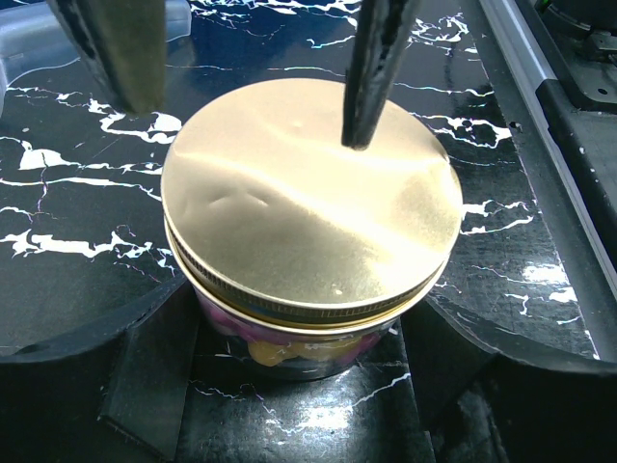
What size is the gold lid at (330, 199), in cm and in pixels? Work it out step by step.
True size ≈ 7.5 cm
Edges: (163, 199), (461, 199)
Apparent size = 461 - 163 = 298 px
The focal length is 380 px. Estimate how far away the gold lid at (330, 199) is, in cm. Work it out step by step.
Depth = focal length × true size / apparent size = 380 × 7.5 / 298 = 9.6 cm
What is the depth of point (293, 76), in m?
0.233
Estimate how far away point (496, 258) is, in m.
0.178
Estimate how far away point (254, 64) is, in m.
0.236
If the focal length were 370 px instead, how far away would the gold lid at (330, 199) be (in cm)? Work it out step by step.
Depth = focal length × true size / apparent size = 370 × 7.5 / 298 = 9.3 cm
